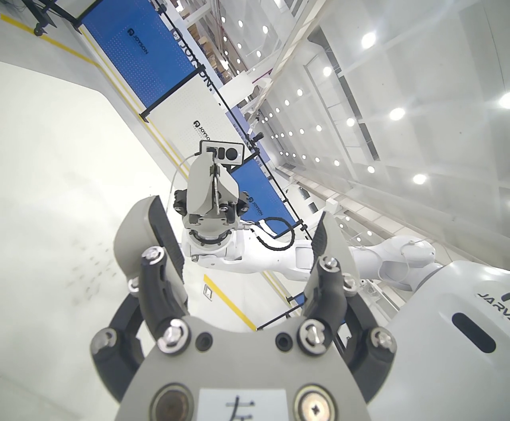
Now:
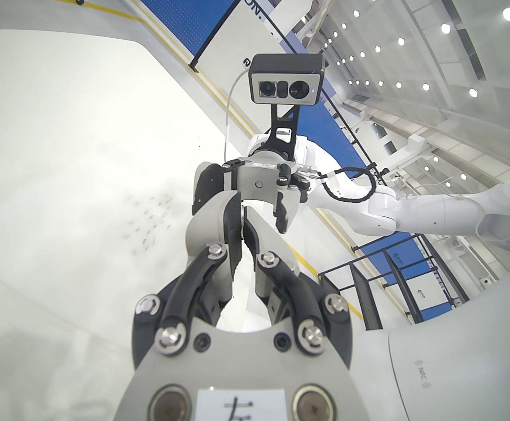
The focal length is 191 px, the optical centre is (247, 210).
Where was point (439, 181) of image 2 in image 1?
[351, 236]
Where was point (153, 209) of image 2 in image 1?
[100, 256]
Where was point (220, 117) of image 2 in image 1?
[166, 164]
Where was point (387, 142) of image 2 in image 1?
[311, 203]
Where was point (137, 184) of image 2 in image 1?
[85, 228]
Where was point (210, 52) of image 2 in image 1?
[163, 108]
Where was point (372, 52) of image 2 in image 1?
[298, 133]
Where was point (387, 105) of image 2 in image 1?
[309, 174]
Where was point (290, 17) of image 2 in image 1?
[236, 95]
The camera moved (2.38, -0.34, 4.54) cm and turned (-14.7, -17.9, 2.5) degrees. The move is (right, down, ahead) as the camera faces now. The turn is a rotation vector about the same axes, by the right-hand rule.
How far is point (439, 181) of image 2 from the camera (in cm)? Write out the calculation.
Same point in image 1: (351, 236)
Lens distortion: too large to triangulate
Depth by eye: about 458.8 cm
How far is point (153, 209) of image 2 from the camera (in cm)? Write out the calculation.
Same point in image 1: (100, 256)
Lens distortion: too large to triangulate
Depth by eye: about 29.1 cm
